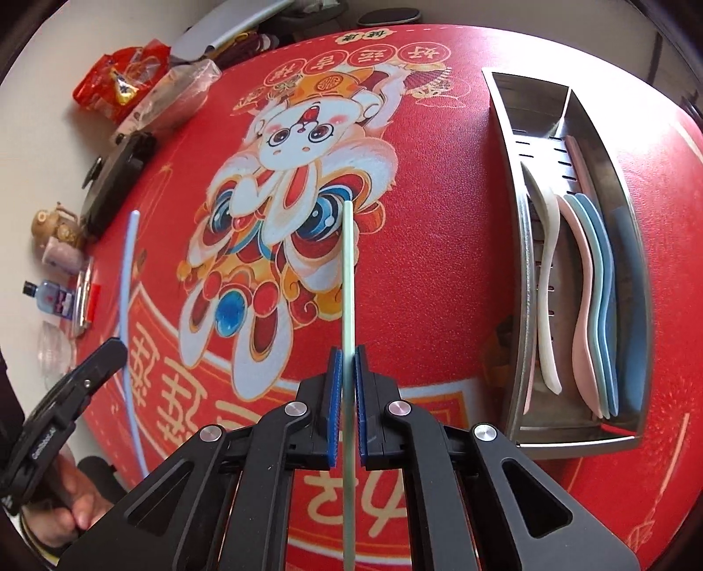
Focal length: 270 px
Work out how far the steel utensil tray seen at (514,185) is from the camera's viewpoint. ~12.2 cm
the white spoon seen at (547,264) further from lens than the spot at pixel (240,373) No
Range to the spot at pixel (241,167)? ~26.2 cm
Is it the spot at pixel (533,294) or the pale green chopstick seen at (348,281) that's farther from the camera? The pale green chopstick seen at (348,281)
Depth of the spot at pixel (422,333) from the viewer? ~15.8 cm
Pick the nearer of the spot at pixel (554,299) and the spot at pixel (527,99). The spot at pixel (554,299)
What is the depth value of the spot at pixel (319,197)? ~21.2 cm
